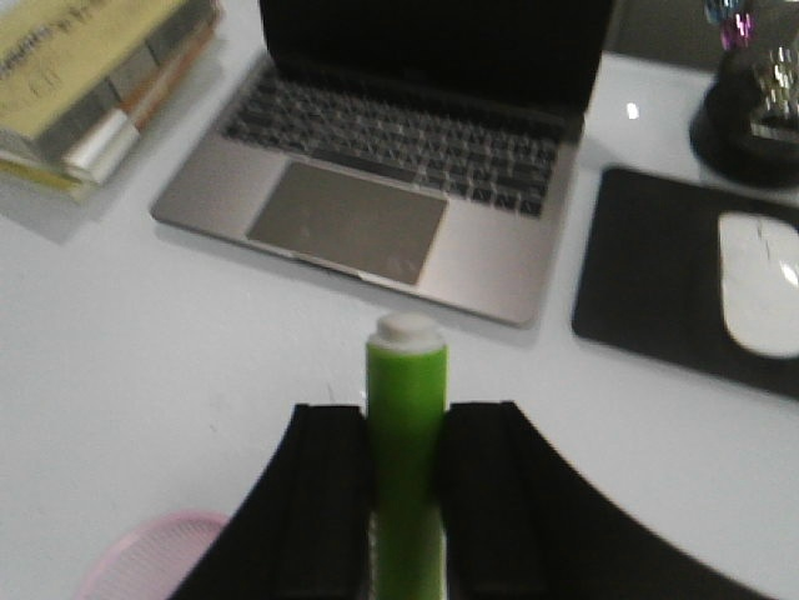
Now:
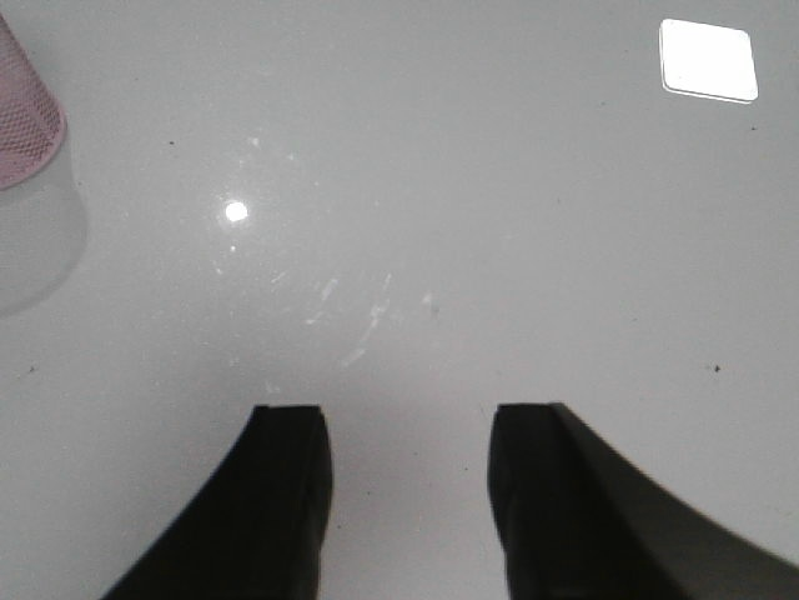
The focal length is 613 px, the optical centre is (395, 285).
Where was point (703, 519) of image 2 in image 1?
on the gripper
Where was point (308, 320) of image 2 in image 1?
out of view
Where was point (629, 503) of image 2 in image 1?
on the gripper
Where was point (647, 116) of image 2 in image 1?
out of view
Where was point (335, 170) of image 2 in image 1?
out of view
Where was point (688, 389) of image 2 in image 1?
out of view
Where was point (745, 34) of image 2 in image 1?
out of view
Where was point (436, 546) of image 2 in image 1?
out of view
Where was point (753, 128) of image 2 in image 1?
out of view
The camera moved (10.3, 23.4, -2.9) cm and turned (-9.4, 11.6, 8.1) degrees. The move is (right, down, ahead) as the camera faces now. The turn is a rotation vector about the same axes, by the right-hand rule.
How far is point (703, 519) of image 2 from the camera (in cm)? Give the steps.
In image 1: it moves with the camera, so can't triangulate
Estimated depth ≈ 7.6 cm
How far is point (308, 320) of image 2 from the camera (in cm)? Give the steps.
In image 1: out of view, so can't triangulate
Estimated depth ≈ 31.9 cm
